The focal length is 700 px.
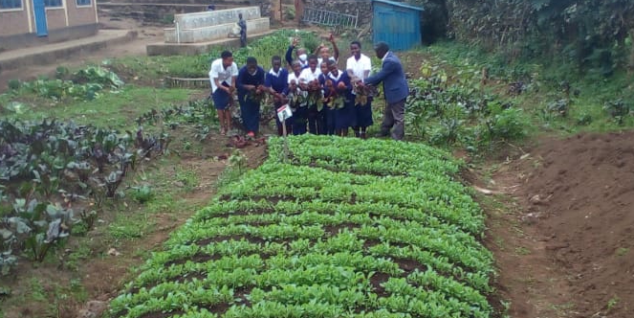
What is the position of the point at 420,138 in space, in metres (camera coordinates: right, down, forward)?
(1.87, -0.37, 12.55)

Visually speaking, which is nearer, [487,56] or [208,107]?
[208,107]

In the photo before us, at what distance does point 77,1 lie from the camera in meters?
27.8

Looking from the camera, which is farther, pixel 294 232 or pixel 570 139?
pixel 570 139

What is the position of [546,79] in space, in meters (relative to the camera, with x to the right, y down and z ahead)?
(5.27, -1.83, 15.81)

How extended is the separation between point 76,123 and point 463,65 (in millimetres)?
12001

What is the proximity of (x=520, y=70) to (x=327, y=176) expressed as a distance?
10405mm

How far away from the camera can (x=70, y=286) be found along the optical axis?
6785mm

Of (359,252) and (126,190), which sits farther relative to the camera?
(126,190)

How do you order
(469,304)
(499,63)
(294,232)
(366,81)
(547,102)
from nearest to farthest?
1. (469,304)
2. (294,232)
3. (366,81)
4. (547,102)
5. (499,63)

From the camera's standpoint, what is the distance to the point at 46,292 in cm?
658

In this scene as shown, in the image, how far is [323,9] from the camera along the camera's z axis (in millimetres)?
40539

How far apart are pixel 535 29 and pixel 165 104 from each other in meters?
9.37

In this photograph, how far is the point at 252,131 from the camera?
12.9m

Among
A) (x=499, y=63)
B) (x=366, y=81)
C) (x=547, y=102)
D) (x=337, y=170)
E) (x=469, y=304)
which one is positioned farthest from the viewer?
(x=499, y=63)

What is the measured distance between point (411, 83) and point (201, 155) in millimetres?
6742

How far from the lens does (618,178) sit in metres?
8.37

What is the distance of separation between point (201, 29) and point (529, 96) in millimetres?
13686

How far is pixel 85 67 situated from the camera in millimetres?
20024

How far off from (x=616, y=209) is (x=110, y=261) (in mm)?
5516

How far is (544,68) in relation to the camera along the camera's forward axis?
55.1ft

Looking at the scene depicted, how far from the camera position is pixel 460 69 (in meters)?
20.7

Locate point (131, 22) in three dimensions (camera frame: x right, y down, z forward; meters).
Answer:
(-8.86, -6.53, 34.25)
